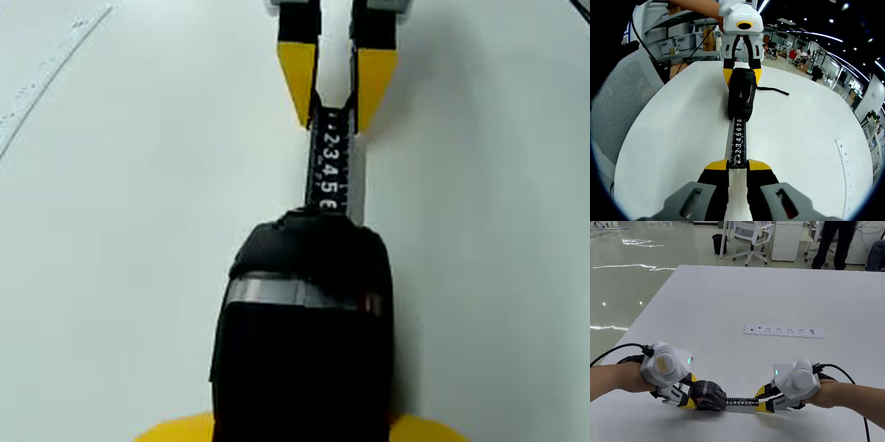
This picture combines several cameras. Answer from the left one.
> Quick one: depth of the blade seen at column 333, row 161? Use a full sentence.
Looking through the camera, the blade seen at column 333, row 161 is about 20.1cm away.
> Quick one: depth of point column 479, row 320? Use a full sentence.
Looking through the camera, point column 479, row 320 is about 15.9cm away.
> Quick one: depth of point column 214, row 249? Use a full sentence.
Looking through the camera, point column 214, row 249 is about 19.3cm away.
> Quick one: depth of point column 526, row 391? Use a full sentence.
Looking through the camera, point column 526, row 391 is about 13.8cm away.
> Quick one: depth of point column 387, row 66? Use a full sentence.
Looking through the camera, point column 387, row 66 is about 19.0cm away.
